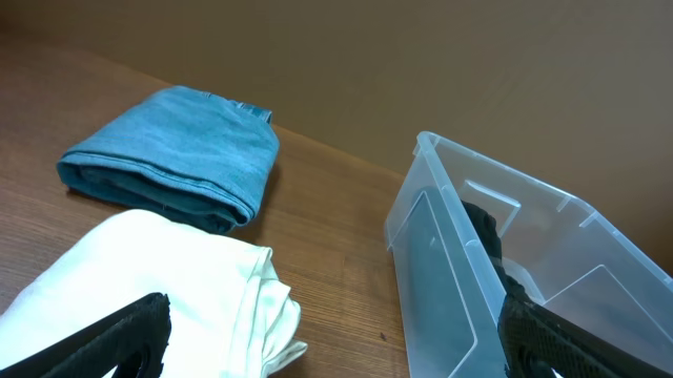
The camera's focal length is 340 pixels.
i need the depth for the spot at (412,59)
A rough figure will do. 53 cm
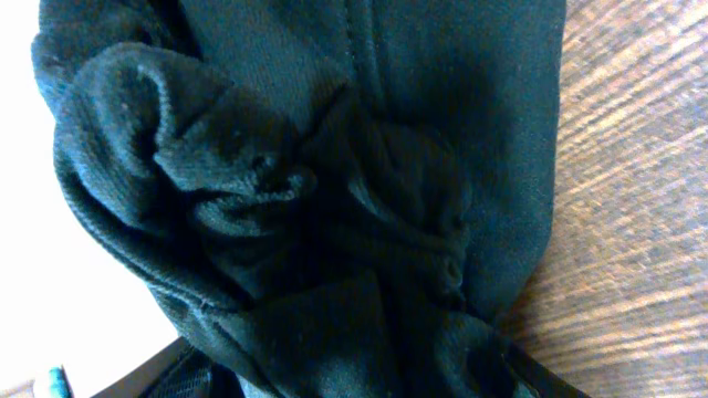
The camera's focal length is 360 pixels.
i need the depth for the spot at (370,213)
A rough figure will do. 7 cm
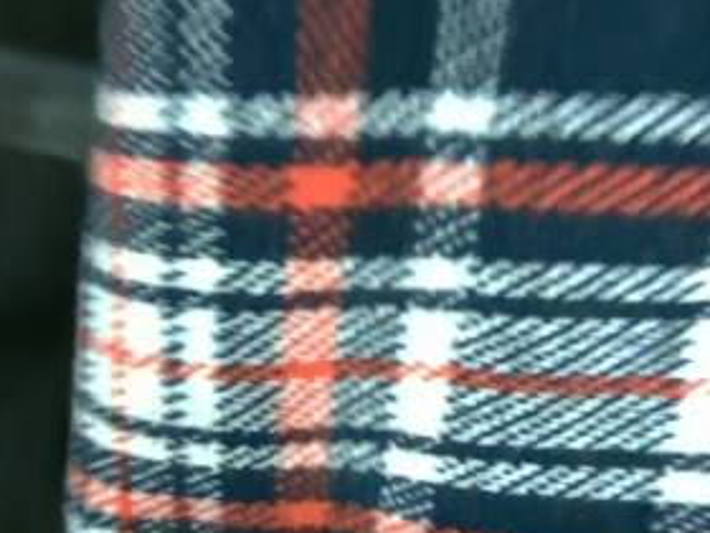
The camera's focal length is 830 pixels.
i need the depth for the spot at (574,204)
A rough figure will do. 9 cm
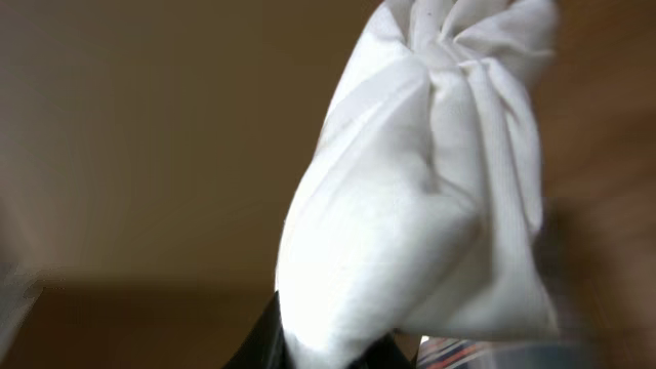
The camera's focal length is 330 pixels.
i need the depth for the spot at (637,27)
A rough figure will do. 30 cm
